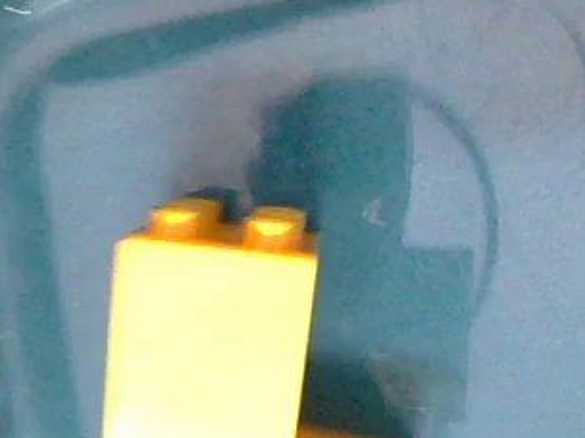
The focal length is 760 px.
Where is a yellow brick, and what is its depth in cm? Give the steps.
Position in the image: (212, 300)
Edges: (111, 330), (304, 350)
Size in the image = √((304 - 111)² + (350 - 330)²) = 194 px
Physical size ≈ 3.2 cm
Distance = focal length × physical size / size in the image = 760 × 3.2 / 194 = 12.5 cm
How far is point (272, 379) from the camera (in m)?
0.12
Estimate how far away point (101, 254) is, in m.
0.16
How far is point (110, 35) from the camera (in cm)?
14.8
